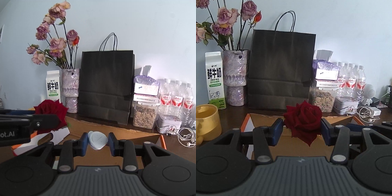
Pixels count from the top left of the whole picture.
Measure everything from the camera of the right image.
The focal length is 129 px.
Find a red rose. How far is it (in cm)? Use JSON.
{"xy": [303, 123], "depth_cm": 13.4}
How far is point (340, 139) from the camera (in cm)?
8.1
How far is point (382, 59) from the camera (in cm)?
65.8
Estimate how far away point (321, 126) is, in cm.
12.8
